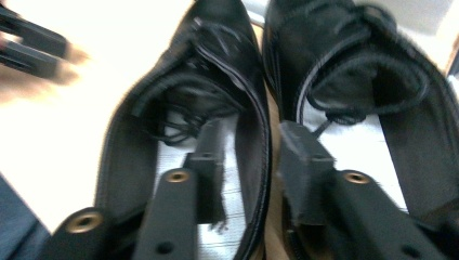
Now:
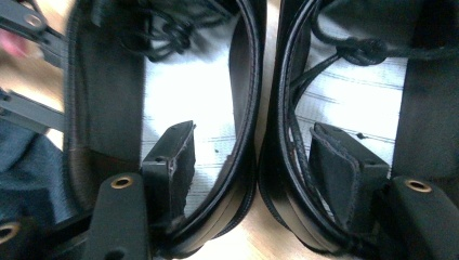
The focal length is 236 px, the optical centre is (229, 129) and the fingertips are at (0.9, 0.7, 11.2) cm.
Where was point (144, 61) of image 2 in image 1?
[158, 146]
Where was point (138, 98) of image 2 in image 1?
[151, 177]
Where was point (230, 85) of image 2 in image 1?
[236, 165]
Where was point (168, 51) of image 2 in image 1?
[184, 136]
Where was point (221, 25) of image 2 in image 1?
[231, 116]
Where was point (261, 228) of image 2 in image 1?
out of view
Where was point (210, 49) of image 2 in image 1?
[219, 135]
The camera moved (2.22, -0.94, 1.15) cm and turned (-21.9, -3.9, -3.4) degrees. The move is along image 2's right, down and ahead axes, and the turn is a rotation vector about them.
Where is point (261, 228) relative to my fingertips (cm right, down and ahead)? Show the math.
In image 1: out of view, so can't triangulate
Depth ≈ 16.1 cm
Right of the camera = (x - centre x) · depth / focal length = (261 - 229) · 16.1 / 236 = 2.2 cm
Down from the camera = (y - centre y) · depth / focal length = (228 - 129) · 16.1 / 236 = 6.8 cm
Offset = (right, down, depth) - fingertips = (2.2, 6.8, 16.1) - (0.9, 0.7, 11.2) = (1.3, 6.1, 4.9) cm
Would the fingertips close on that exact spot? no
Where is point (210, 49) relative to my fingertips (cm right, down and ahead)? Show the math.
In image 1: (219, 135)
Lens distortion: small
Without the rotation = (219, 135) rotated by (21.9, 3.9, 3.4) degrees = (238, 41)
Parallax in x = 238 - 210 = 28 px
Pixels from centre = 238 - 229 = 9 px
Depth = (focal length · move right - pixels from centre · move ahead) / parallax = (236 · 2.22 - 9 · 1.15) / 28 = (523.92 - 10.35) / 28 = 513.57 / 28 = 18.3 cm
Right of the camera = (x - centre x) · depth / focal length = (210 - 229) · 18.3 / 236 = -1.5 cm
Down from the camera = (y - centre y) · depth / focal length = (49 - 129) · 18.3 / 236 = -6.2 cm
Offset = (right, down, depth) - fingertips = (-1.5, -6.2, 18.3) - (0.9, 0.7, 11.2) = (-2.4, -6.9, 7.1) cm
Would the fingertips close on that exact spot? no
